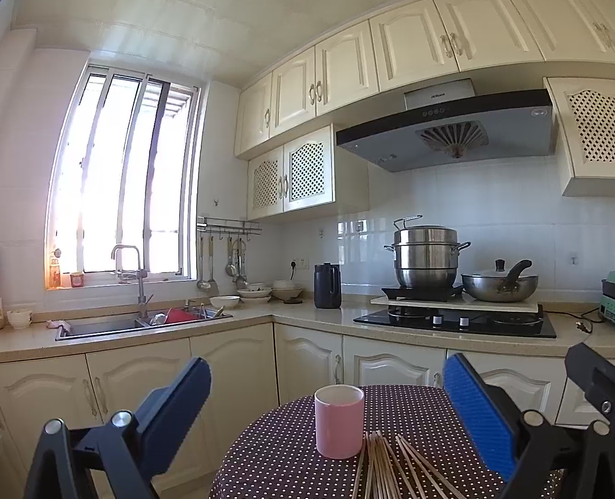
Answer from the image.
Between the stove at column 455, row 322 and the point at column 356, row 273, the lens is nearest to the stove at column 455, row 322.
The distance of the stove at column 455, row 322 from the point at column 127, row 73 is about 227 centimetres.
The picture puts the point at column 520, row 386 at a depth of 58 centimetres.
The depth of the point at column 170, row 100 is 159 centimetres.
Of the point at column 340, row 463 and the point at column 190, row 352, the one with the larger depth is the point at column 190, row 352.
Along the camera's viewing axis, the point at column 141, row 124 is 146 centimetres out.
